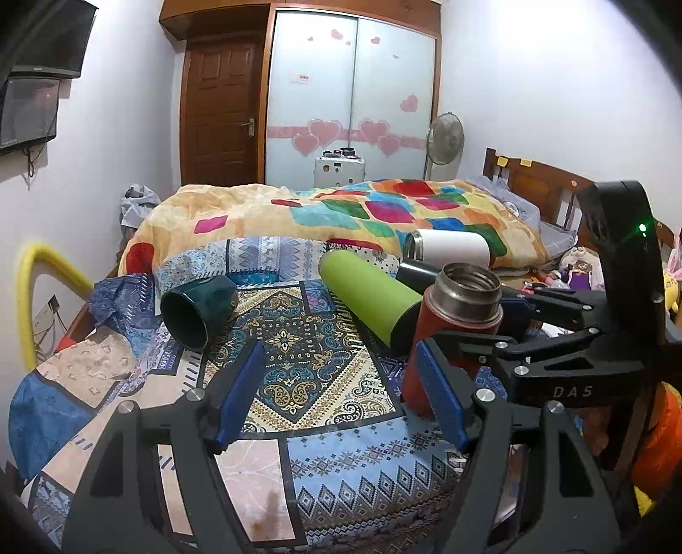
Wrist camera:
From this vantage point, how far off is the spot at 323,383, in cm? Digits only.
23.2
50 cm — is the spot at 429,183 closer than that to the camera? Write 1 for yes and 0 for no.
0
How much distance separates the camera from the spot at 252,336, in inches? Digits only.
11.3
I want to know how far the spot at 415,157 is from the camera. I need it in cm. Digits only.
218.0
